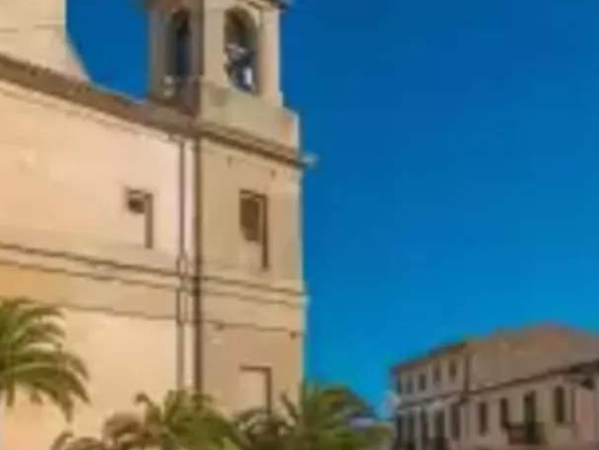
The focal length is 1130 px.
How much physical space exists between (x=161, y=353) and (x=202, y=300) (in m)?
2.27

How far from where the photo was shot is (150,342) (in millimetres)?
33490

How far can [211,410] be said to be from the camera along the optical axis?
3310cm

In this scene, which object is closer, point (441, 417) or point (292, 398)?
point (292, 398)

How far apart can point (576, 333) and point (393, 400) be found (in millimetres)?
12126

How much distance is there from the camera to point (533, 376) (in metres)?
47.8

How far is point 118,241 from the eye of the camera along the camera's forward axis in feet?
110

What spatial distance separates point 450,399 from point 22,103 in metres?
32.8

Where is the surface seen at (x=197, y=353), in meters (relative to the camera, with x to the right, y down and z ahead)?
(-3.10, 3.90, 34.71)

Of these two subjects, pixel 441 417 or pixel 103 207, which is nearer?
pixel 103 207

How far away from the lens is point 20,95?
32145 millimetres

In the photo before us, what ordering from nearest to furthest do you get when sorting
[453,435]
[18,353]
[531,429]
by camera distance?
[18,353] < [531,429] < [453,435]

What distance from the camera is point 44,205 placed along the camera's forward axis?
1251 inches

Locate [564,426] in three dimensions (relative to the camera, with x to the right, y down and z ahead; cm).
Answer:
(1049, 799, 4426)

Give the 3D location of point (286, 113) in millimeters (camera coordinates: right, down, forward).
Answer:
(-433, -3923, 39827)

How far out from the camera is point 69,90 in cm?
3315

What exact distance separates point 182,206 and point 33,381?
971 centimetres

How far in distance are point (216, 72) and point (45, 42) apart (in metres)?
5.82

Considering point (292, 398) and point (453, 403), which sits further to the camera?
point (453, 403)

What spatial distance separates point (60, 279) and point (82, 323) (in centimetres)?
138

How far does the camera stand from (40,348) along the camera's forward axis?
1128 inches

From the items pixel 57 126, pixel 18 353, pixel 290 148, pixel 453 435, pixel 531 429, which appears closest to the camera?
pixel 18 353

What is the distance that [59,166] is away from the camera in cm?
3250
